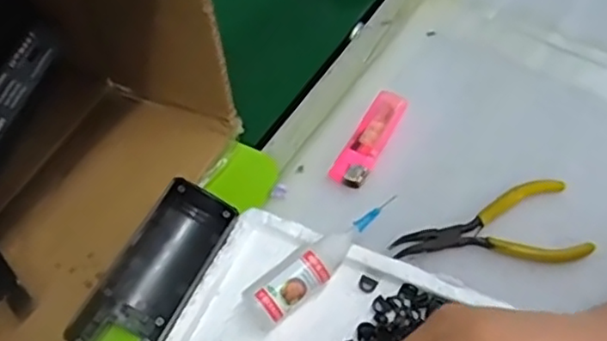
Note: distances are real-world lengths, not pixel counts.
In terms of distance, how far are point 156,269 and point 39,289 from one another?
6.6 cm

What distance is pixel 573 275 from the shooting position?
0.381 metres

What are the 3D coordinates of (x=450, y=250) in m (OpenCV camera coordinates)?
(0.088, 0.048, 0.387)

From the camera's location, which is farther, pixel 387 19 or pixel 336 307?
pixel 387 19

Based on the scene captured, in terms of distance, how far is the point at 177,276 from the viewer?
38.0 centimetres

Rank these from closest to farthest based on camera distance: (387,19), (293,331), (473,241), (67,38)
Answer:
(293,331)
(473,241)
(67,38)
(387,19)

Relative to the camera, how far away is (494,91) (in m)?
0.458

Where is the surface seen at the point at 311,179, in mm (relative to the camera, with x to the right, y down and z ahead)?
(5, 6, 420)

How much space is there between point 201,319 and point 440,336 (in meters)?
0.179

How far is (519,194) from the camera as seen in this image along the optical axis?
40.9 cm

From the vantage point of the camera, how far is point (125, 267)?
0.374 meters

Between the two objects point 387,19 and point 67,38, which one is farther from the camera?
point 387,19

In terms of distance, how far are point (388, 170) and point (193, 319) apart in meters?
0.153

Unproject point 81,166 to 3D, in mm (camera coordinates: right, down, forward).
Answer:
(-145, -3, 428)

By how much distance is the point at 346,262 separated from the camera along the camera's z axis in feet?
1.219

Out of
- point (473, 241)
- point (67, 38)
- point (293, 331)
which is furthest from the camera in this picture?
point (67, 38)

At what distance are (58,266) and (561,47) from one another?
15.00 inches

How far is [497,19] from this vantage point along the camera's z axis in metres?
0.495

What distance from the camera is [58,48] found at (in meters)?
0.446

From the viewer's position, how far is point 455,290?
0.352 meters

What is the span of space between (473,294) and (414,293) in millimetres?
31
